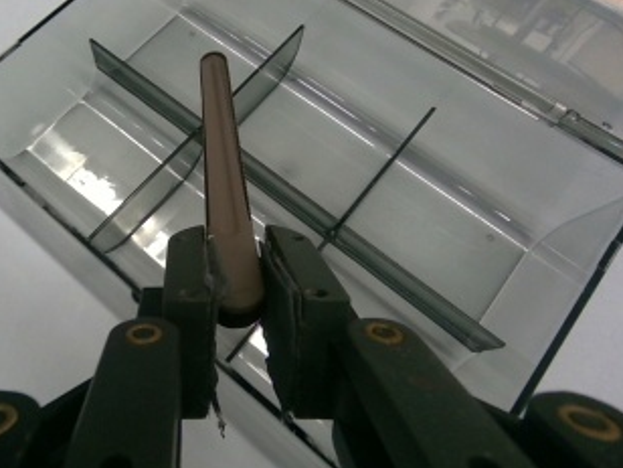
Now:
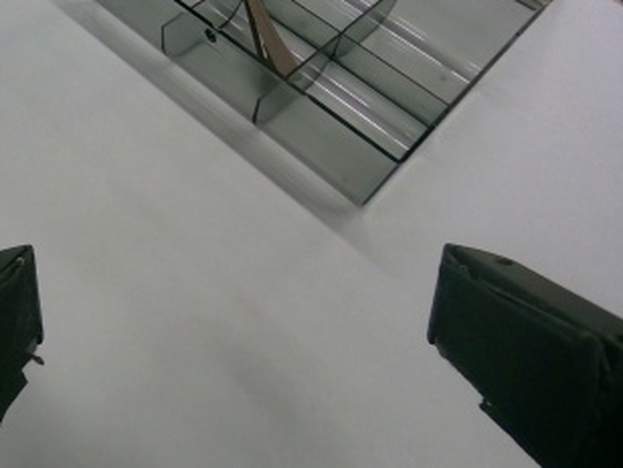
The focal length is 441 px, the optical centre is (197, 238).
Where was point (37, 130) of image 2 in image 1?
out of view
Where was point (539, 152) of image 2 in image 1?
out of view
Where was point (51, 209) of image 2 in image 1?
out of view
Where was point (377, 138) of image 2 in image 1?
hidden
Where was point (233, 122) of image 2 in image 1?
hidden
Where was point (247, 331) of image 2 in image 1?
out of view
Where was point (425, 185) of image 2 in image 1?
hidden
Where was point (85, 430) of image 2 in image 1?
out of view
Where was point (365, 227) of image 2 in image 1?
out of view
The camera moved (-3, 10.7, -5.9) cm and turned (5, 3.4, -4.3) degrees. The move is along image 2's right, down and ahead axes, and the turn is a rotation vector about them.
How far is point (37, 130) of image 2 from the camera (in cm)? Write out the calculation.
Same point in image 1: out of view, so can't triangulate
Estimated depth ≈ 20.5 cm
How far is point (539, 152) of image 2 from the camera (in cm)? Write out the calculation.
Same point in image 1: out of view, so can't triangulate
Estimated depth ≈ 21.8 cm
